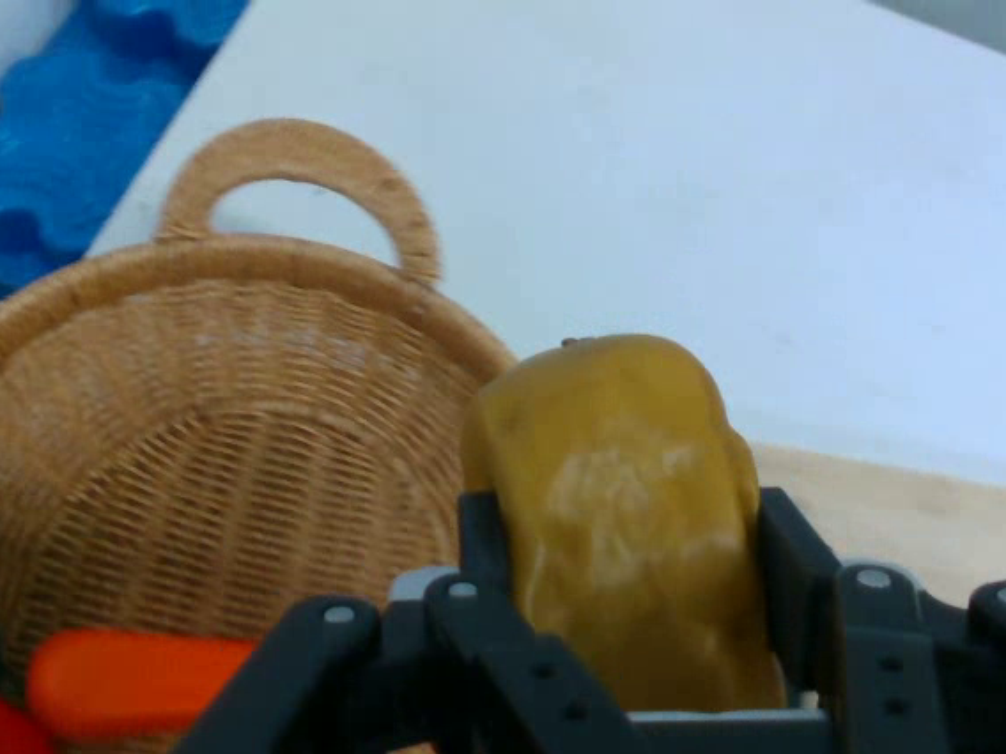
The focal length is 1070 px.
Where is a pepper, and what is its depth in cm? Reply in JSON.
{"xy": [613, 459], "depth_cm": 17.7}
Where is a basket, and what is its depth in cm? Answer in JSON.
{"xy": [204, 425], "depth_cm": 46.3}
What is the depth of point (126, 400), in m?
0.455
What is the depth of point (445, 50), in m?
0.555
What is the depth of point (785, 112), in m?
0.558
